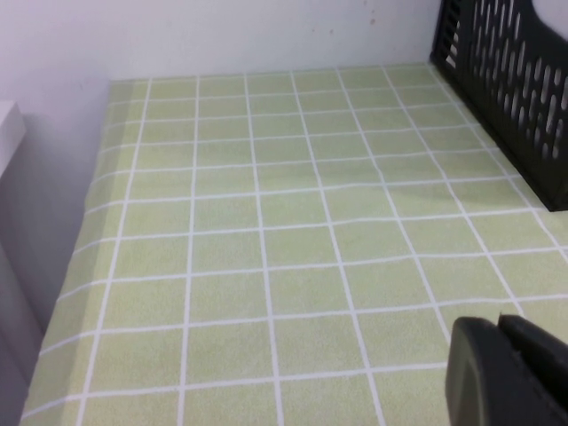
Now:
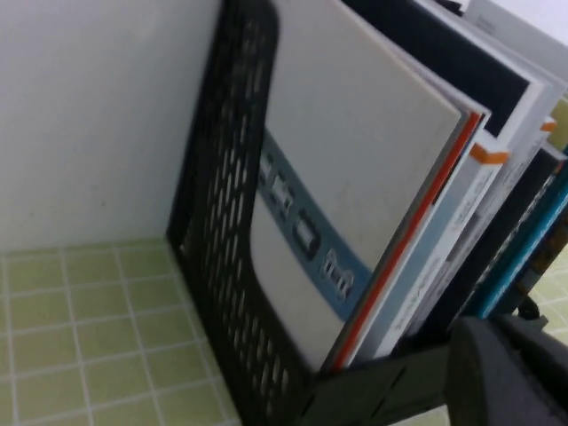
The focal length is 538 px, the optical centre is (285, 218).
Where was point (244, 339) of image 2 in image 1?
[525, 94]
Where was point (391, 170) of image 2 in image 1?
out of view
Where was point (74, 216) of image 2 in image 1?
[349, 31]
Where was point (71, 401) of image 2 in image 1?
[356, 154]
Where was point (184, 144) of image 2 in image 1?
out of view
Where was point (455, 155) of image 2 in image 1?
out of view
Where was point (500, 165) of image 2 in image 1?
out of view
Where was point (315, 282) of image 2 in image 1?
out of view
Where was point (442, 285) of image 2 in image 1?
out of view
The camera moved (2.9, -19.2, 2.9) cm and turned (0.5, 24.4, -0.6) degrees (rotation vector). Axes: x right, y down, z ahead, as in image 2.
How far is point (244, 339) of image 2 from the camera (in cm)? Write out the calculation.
Match in image 1: (525, 94)
Lens distortion: small
Corrected for the turn = (525, 94) rotated by (-0.5, -24.4, 0.6) degrees = (283, 111)
Parallax in y = 111 - 339 = -228 px
Pixels from centre = 111 - 218 = -107 px
Depth = (focal length * move down - pixels from centre * move ahead) / parallax = (538 * (-19.2) - (-107) * 2.9) / (-228) = (-10329.6 - (-310.3)) / (-228) = -10019.3 / (-228) = 43.9 cm
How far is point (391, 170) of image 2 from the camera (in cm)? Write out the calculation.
Match in image 1: out of view, so can't triangulate
Depth: about 28.6 cm
